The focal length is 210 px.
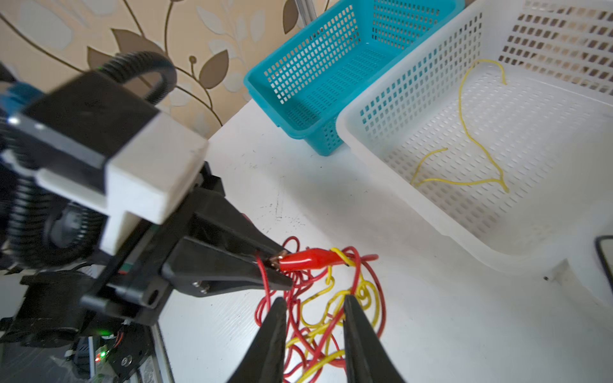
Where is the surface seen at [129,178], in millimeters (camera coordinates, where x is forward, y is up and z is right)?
(68, 2, -59)

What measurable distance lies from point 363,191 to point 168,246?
288mm

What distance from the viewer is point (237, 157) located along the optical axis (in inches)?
19.93

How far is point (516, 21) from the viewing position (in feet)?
1.077

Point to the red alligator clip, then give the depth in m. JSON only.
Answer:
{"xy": [308, 259], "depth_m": 0.144}

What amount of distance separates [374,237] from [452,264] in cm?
9.9

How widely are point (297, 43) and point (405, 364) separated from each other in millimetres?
552

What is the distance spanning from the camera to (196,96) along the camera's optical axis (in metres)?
0.579

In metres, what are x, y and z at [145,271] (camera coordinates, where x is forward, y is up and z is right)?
(0.117, -0.044, -0.093)

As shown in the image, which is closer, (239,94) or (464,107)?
(464,107)

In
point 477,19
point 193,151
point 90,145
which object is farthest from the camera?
point 477,19

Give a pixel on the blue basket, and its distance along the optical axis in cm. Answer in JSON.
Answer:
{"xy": [315, 49], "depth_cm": 49.6}

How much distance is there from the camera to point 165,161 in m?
0.077

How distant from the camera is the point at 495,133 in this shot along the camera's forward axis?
32.5cm

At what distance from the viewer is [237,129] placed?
0.558m

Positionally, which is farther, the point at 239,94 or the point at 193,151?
the point at 239,94

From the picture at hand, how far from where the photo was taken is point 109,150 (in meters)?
0.067

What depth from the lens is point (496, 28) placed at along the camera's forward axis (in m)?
0.345

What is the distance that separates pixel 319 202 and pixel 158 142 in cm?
30.8
